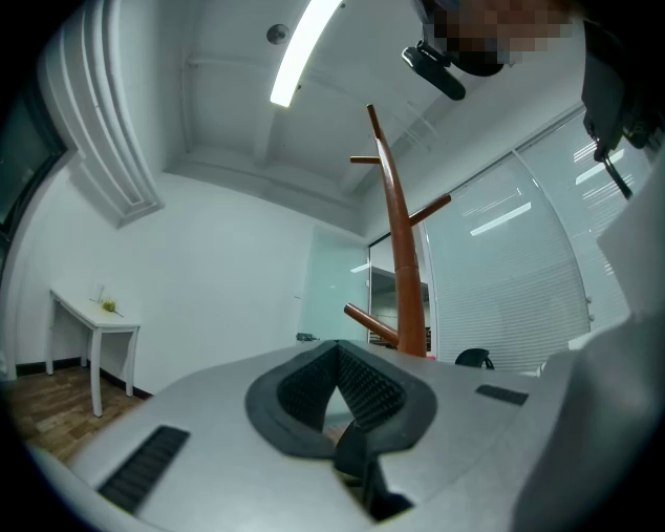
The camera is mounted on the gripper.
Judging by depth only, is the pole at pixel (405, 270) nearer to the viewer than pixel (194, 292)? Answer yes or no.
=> Yes
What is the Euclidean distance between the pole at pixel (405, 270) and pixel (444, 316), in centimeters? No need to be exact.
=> Just about 128 cm.
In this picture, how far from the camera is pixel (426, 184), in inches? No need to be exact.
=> It's roughly 59 in from the lens.
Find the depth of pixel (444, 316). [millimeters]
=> Roughly 1091 mm.
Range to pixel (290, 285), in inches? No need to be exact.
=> The camera is 66 in from pixel (290, 285).
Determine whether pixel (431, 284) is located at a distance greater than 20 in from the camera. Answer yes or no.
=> Yes
